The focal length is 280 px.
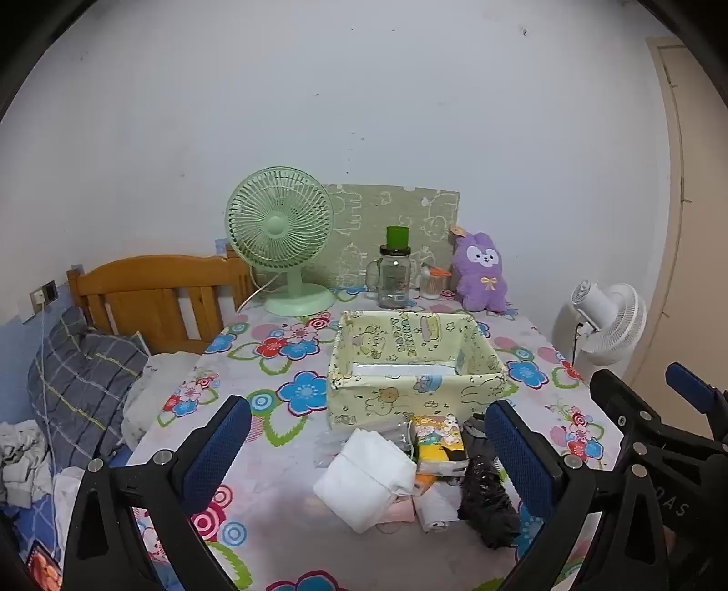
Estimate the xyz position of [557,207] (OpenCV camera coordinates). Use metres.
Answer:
(0.596, -0.348, 0.678)

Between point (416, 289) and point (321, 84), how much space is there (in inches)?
24.94

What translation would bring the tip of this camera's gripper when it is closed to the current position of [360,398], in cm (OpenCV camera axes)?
(-0.7, 4.8, 14.8)

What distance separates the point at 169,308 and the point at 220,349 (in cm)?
47.5

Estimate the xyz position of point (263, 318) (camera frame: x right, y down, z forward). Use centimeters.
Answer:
(-23.2, 0.1, 59.8)

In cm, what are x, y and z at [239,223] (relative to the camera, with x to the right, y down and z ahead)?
(-25.0, -18.5, 48.7)

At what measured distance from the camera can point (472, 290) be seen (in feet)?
2.119

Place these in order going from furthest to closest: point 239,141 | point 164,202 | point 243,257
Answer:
point 164,202, point 239,141, point 243,257

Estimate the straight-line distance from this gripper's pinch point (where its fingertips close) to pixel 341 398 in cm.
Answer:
15.7

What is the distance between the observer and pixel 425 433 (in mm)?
261

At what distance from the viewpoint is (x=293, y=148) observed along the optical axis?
612mm

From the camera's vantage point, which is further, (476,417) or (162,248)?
(162,248)

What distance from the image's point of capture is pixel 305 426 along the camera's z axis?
13.04 inches

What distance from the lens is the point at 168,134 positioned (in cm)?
54.2

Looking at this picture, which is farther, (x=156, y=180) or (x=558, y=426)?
(x=156, y=180)

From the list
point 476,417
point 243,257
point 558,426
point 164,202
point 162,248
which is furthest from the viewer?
point 162,248

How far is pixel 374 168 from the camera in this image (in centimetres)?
64.6

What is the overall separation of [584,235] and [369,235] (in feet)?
2.435

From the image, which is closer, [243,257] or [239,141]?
[243,257]

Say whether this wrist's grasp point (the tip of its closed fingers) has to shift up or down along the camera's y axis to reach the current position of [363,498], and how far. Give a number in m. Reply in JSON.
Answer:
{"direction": "down", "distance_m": 0.126}

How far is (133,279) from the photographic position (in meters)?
0.704

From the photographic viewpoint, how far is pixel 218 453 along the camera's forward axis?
0.246 feet

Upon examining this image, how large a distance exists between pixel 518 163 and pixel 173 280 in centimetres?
109.2

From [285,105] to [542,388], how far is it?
85.5cm

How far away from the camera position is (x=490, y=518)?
19.0cm

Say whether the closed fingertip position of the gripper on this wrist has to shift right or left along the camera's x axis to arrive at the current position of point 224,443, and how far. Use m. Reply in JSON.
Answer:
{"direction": "left", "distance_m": 0.048}

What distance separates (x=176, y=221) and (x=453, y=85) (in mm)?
888
